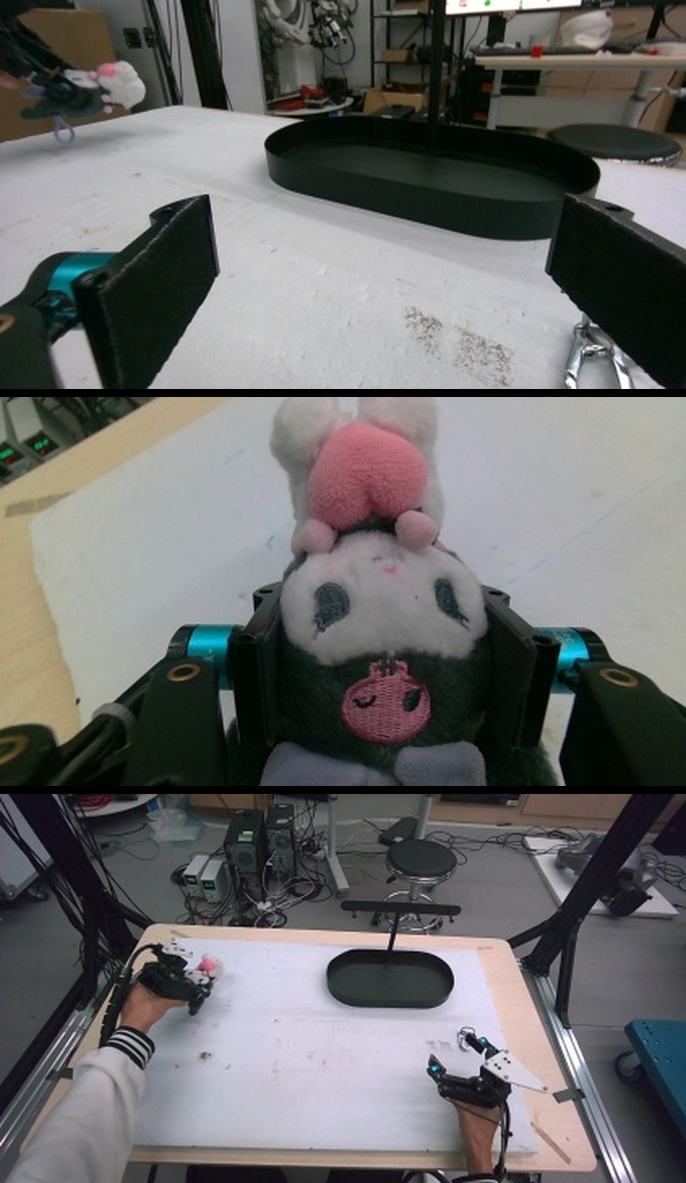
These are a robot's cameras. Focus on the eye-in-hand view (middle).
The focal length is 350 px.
Out of the plush toy at (x=381, y=608) and the surface at (x=172, y=576), which one is the farther away?
[A] the plush toy at (x=381, y=608)
[B] the surface at (x=172, y=576)
B
Out of the surface at (x=666, y=628) and the surface at (x=78, y=624), which one is the farther away?
[A] the surface at (x=78, y=624)
[B] the surface at (x=666, y=628)
A
Out of the surface at (x=499, y=428) and the surface at (x=618, y=695), which one is the farther away?
[A] the surface at (x=499, y=428)
[B] the surface at (x=618, y=695)
A
camera to the surface at (x=248, y=582) distance pls
[A] 737mm
[B] 96mm
[C] 189mm
[D] 373mm
C
